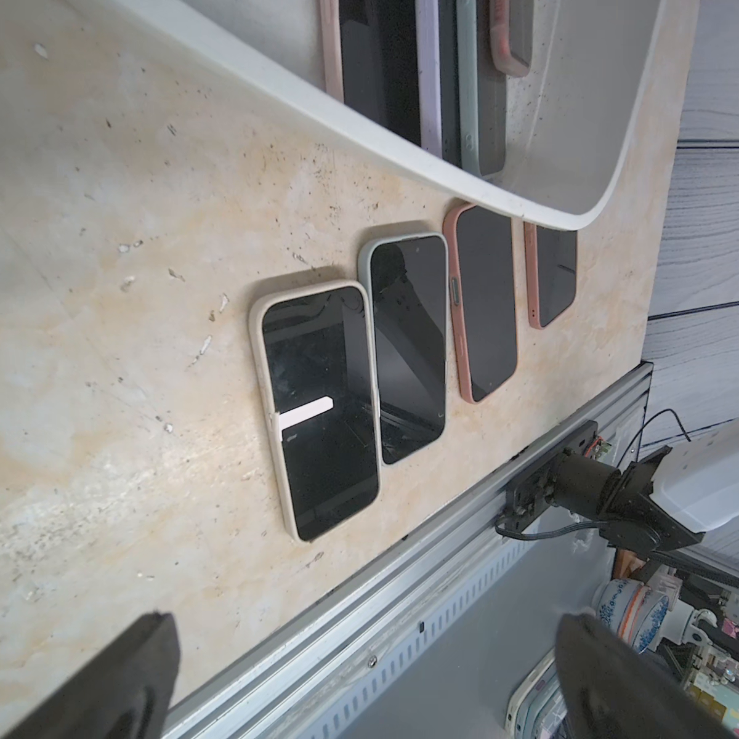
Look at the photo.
Query: How far does the hand need to go straight ahead to be even with the phone at (309,327)? I need it in cm. Round it.
Result: ~16 centimetres
Query: left or right of the gripper, the phone at (309,327)?
Result: Left
Query: camera image wise should i go up or down to be aiming at the phone at (309,327)
Result: Up
